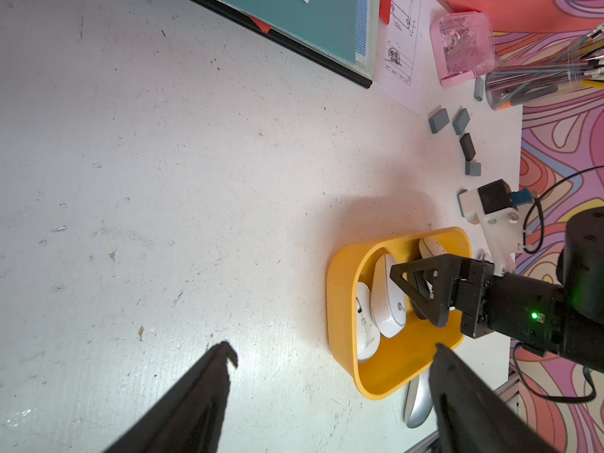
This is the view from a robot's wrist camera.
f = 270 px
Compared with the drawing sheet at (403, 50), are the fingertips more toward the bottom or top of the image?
bottom
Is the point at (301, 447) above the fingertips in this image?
no
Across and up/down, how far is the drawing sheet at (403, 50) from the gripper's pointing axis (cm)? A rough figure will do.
right 11cm / up 11cm
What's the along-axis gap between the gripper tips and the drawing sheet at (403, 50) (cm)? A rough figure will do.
39cm
